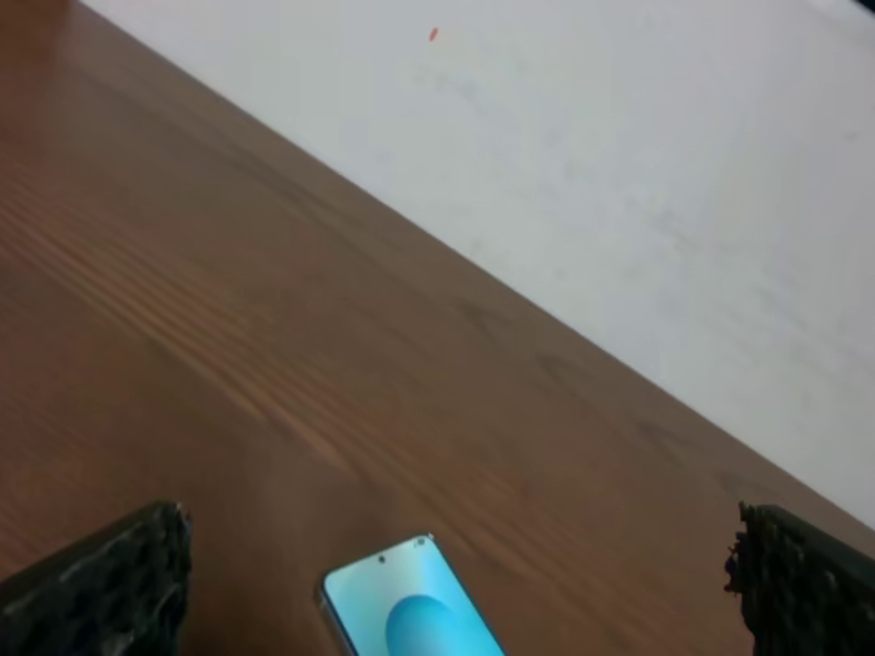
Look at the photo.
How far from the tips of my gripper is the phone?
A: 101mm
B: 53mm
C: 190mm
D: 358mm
C
